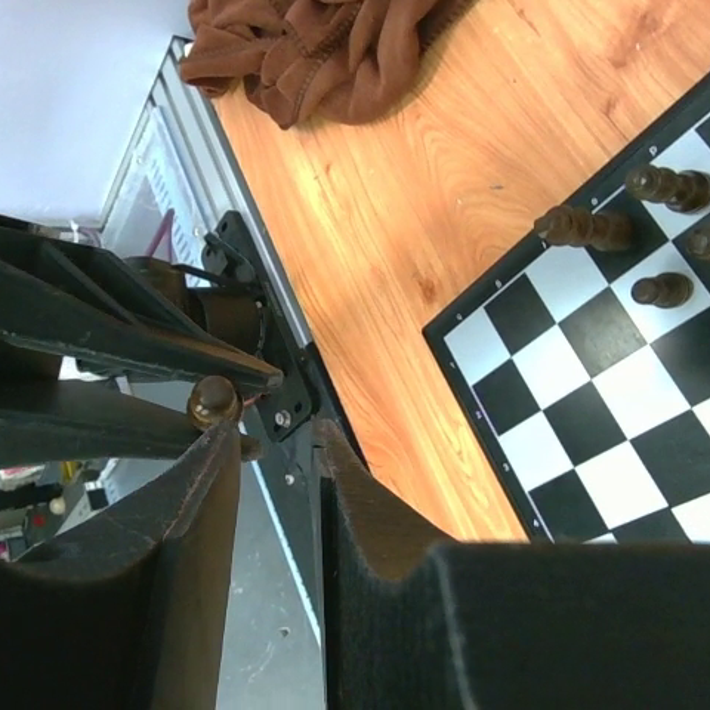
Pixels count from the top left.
(1) Which way is the dark pawn near (x=664, y=292) from the fingertips, left or right, and how far in cm?
Solution: Maybe 15.1 cm to the right.
(2) From fingertips to the brown cloth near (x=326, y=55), what's the distance in cm?
Solution: It measures 32.3 cm.
(3) Is the gap between the fingertips and the board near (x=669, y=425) smaller than 28 cm?
Solution: yes
(4) remaining TCP advance to the dark pawn near (x=664, y=292) in cm?
Solution: About 10.0 cm along the axis.
